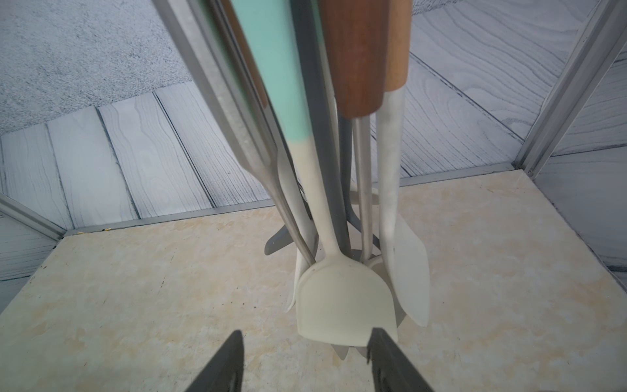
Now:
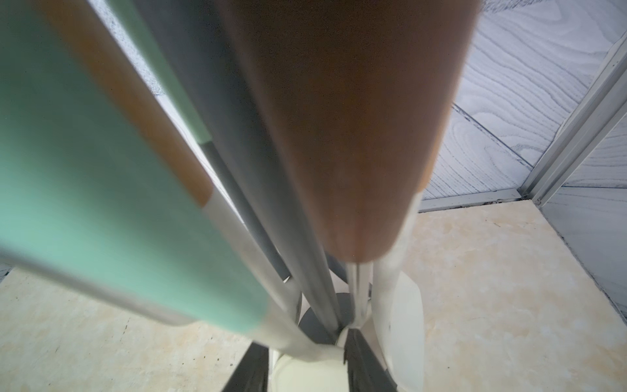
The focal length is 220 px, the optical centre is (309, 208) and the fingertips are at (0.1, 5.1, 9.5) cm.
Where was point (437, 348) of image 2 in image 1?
[434, 288]
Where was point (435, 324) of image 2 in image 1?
[432, 270]
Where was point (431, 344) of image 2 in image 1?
[428, 285]
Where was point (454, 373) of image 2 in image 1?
[448, 307]
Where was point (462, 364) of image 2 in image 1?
[455, 300]
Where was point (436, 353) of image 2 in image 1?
[433, 292]
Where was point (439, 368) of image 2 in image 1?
[435, 303]
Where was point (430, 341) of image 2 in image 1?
[430, 281]
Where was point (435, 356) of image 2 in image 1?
[432, 294]
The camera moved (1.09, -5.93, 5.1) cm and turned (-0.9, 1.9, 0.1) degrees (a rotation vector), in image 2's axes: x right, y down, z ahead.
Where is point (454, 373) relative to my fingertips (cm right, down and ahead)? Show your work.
Match in image 1: (448, 307)
Lens distortion: small
Without the rotation = (448, 307) rotated by (0.9, -1.9, -0.1) degrees = (437, 301)
Disparity in y = 301 − 373 = -72 px
Pixels from centre = 301 − 208 = 93 px
Depth = (focal length × move down − pixels from centre × move ahead) / disparity = (220 × (-5.93) − 93 × 5.1) / (-72) = (-1304.6 − 474.3) / (-72) = -1778.9 / (-72) = 24.7 cm
Right of the camera ≈ 16.4 cm
Down from the camera ≈ 17.4 cm
Offset = (right, down, depth) − fingertips = (16.4, 17.4, 24.7) − (0.1, 5.1, 9.5) = (16.3, 12.3, 15.2) cm
Is that point where the fingertips would close? no
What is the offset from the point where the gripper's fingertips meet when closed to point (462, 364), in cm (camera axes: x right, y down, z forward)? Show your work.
Match in image 1: (455, 300)
Lens distortion: small
Without the rotation = (455, 300) rotated by (0.9, -1.9, -0.1) degrees = (444, 294)
Disparity in y = 294 − 364 = -70 px
Pixels from centre = 294 − 208 = 86 px
Depth = (focal length × move down − pixels from centre × move ahead) / disparity = (220 × (-5.93) − 86 × 5.1) / (-70) = (-1304.6 − 438.6) / (-70) = -1743.2 / (-70) = 24.9 cm
Right of the camera ≈ 17.4 cm
Down from the camera ≈ 16.5 cm
Offset = (right, down, depth) − fingertips = (17.4, 16.5, 24.9) − (0.1, 5.1, 9.5) = (17.3, 11.4, 15.4) cm
Is that point where the fingertips would close? no
